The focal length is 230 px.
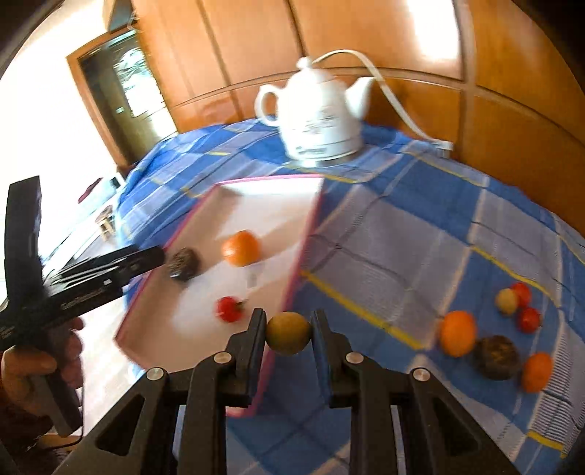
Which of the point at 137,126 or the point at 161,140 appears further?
the point at 161,140

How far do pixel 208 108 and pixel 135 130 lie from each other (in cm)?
351.9

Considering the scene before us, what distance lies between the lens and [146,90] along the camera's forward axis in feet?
8.467

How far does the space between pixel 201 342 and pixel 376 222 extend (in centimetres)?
23.5

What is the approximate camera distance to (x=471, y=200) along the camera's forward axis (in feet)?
0.795

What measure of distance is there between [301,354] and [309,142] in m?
0.317

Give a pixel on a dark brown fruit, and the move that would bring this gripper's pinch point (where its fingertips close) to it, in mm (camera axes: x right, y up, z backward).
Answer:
(183, 264), offset (-126, 25, -120)

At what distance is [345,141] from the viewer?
1.098 feet

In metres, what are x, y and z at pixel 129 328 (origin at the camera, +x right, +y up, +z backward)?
(-0.192, -0.089, -0.213)

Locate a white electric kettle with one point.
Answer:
(321, 116)

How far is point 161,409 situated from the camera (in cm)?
5.0

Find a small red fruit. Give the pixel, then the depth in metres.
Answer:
[230, 309], 0.197 metres

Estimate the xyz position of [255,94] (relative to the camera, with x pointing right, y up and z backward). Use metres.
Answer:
(-0.107, 0.533, -0.603)

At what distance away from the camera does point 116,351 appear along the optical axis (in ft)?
2.717

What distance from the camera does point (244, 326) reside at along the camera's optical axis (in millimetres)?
204

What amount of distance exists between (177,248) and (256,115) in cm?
62.6

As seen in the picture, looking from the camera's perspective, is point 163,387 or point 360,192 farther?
point 360,192

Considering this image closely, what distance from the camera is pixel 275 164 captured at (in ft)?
1.342

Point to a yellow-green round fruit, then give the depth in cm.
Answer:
[289,332], 9.9 cm

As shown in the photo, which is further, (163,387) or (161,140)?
(161,140)

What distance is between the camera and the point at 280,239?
26.9cm
